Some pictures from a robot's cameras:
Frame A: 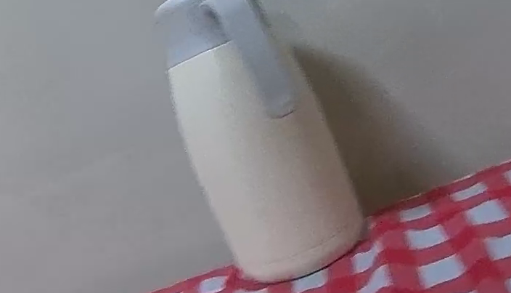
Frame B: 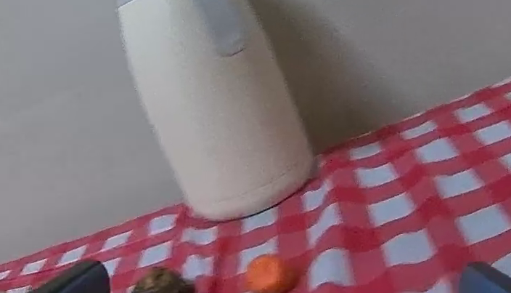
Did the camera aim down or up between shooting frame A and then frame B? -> Down.
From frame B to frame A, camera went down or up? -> Up.
